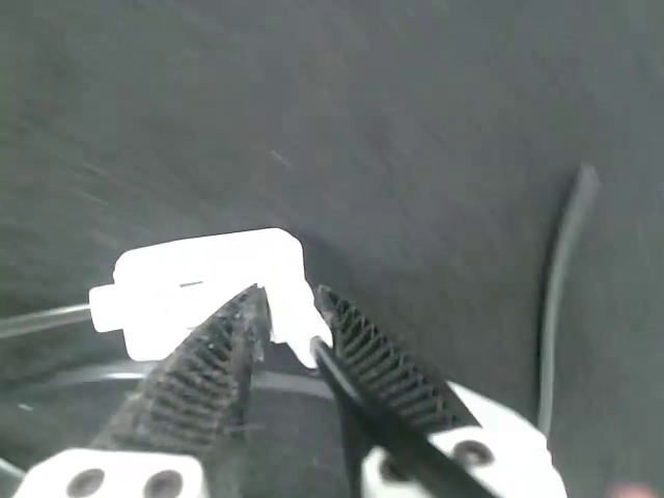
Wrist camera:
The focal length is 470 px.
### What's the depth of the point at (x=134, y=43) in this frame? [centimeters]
Maybe 12.2 centimeters.

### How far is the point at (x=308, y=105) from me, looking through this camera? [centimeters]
Looks like 13.6 centimeters.

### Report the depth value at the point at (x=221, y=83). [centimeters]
Roughly 12.9 centimeters.

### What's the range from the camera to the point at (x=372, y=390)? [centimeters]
That's 9.3 centimeters.

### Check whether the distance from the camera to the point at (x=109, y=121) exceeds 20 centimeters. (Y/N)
N

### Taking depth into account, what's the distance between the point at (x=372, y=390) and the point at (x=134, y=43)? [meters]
Roughly 0.104 meters in a straight line.

